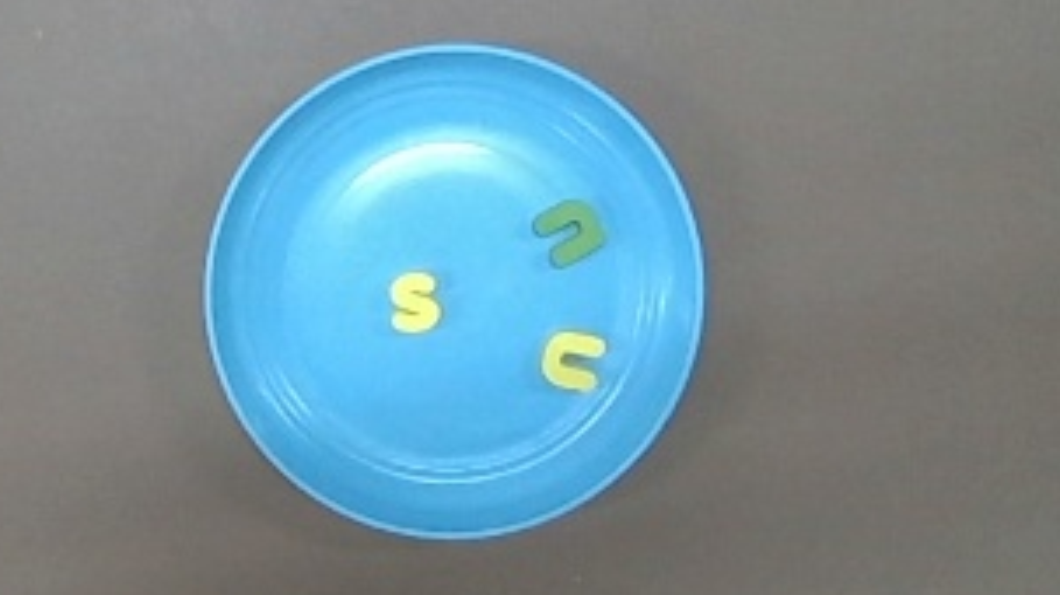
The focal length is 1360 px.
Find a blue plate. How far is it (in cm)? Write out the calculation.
Location: (453, 257)
Edge pixels: (208, 292), (704, 292)
Size in the image = 704 - 208 = 496 px
Real size: about 19.6 cm
Depth = focal length * real size / size in the image = 1360 * 19.6 / 496 = 53.7 cm
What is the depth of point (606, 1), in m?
0.547
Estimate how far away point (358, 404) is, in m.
0.557
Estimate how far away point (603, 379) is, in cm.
55.1
